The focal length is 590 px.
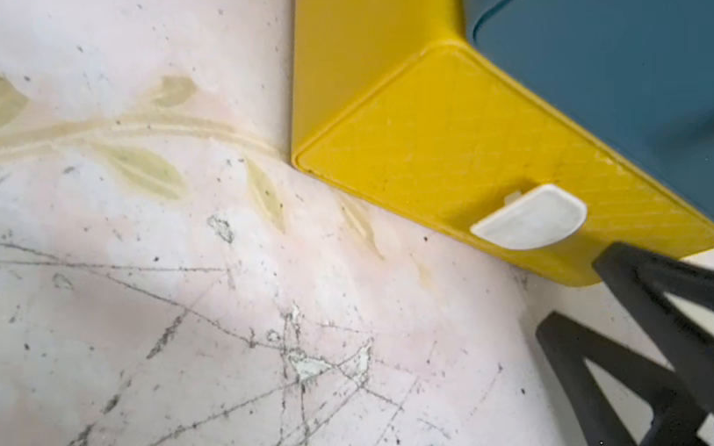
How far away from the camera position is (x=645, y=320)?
0.219 m

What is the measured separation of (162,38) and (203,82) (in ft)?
0.060

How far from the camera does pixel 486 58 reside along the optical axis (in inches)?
6.63

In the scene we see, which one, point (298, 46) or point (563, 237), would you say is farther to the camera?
point (563, 237)

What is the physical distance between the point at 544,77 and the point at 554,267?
5.28 inches

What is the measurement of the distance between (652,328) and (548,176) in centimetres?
6.2

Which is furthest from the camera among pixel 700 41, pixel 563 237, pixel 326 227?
pixel 563 237

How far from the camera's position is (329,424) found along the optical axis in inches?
7.39

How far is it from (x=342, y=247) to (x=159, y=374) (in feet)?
0.285

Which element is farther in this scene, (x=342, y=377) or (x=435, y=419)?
(x=435, y=419)

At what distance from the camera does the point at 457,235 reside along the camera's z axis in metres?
0.259

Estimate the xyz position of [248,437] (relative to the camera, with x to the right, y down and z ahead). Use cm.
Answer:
(-3.2, 5.9, 16.6)

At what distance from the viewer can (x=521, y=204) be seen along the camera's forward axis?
0.225 metres

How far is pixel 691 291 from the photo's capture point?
229 mm

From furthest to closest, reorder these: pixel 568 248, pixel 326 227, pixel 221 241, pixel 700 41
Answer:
pixel 568 248
pixel 326 227
pixel 221 241
pixel 700 41

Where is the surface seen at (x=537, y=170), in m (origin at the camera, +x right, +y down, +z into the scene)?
(0.061, -0.016, 0.215)

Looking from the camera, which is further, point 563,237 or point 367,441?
point 563,237

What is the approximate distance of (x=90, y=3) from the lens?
18.2cm

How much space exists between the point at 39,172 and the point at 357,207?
0.117m

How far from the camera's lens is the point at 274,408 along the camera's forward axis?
0.175 metres

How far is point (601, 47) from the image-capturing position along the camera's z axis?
0.540ft

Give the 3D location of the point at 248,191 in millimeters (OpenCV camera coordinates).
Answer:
(-37, -9, 199)

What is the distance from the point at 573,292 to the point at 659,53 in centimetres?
18.4
